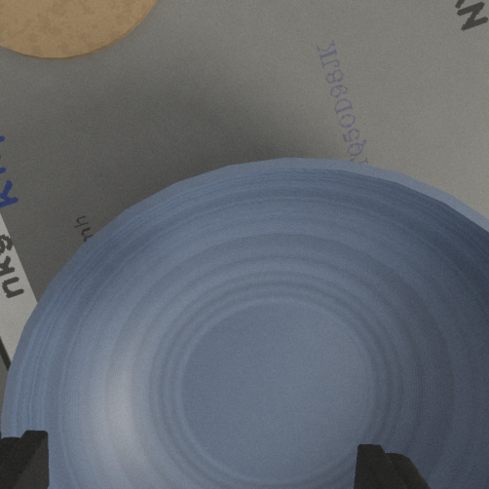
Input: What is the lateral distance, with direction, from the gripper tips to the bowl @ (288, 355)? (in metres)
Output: About 0.034 meters right, I think.
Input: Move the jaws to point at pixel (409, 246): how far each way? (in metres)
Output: 0.073 meters right and 0.048 meters up.
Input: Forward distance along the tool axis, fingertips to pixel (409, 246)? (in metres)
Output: Around 0.060 meters to go.
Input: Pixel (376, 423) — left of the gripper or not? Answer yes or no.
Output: no
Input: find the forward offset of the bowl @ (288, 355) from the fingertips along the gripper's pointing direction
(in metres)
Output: Roughly 0.079 meters.
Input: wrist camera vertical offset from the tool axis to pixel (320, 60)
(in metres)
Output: A correction of 0.116 meters up.
